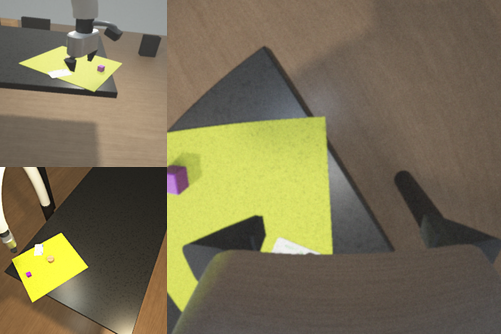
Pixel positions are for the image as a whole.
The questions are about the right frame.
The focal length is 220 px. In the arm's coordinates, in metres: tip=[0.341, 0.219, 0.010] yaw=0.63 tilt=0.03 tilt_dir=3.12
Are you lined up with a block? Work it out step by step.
Block: pixel (174, 179)
Going straight down, the gripper lands at: (341, 172)
Error right in the picture ≈ -0.171 m
Error up in the picture ≈ 0.002 m
Picture right, in the arm's axes = (cos(yaw), sin(yaw)) = (cos(0.63), sin(0.63)) = (0.808, 0.589)
Picture up, in the arm's axes = (-sin(yaw), cos(yaw)) = (-0.589, 0.808)
Move = error right * picture right + error up * picture up = -0.171 * (0.808, 0.589) + 0.002 * (-0.589, 0.808) = (-0.139, -0.099) m
Target = tip + move = (0.341, 0.219) + (-0.139, -0.099) = (0.202, 0.120) m
Distance to move = sqrt((-0.139)^2 + (-0.099)^2) = 0.171 m
Lined up (within 0.02 m)? 0.171 >= 0.02, so no
